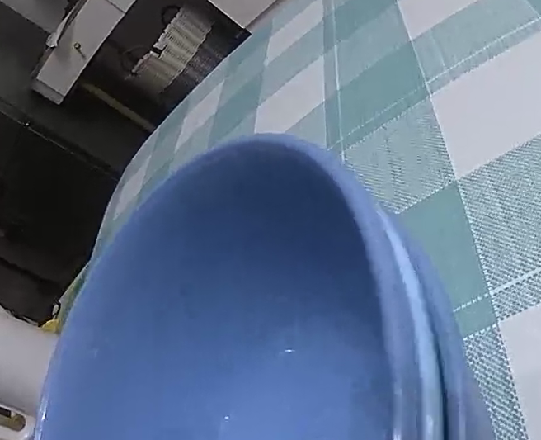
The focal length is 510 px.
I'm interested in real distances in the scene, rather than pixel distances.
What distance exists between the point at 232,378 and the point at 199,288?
1.41 inches

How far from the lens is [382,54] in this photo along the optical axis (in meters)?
0.336

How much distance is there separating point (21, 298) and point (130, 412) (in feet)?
9.052

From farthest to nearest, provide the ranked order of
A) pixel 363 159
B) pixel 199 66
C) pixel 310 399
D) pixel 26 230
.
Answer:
pixel 26 230
pixel 199 66
pixel 363 159
pixel 310 399

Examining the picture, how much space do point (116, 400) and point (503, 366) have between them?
147 millimetres

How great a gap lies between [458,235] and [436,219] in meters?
0.017

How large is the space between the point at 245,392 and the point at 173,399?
0.030 m

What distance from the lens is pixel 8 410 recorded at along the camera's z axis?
0.775 metres

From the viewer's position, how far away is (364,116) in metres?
0.305

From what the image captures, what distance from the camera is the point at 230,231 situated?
0.551 ft

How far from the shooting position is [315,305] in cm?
15.9

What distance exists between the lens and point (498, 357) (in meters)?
0.155

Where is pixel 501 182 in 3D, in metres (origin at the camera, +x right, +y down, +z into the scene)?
(0.094, -0.018, 0.195)

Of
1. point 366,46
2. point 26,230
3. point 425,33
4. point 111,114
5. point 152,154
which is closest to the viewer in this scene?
point 425,33

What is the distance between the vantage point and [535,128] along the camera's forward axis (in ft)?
0.645

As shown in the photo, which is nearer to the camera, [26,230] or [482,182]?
[482,182]

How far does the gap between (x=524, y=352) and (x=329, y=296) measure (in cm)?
6.8

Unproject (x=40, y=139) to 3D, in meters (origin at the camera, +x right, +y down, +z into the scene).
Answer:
(-0.889, -0.340, 1.783)

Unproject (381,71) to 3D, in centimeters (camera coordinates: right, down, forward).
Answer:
(6.7, -10.0, 32.2)

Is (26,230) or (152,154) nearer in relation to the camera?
(152,154)

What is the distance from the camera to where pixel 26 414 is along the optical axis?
0.747 meters

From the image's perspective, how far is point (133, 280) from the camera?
0.187 metres

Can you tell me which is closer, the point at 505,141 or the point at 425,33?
the point at 505,141
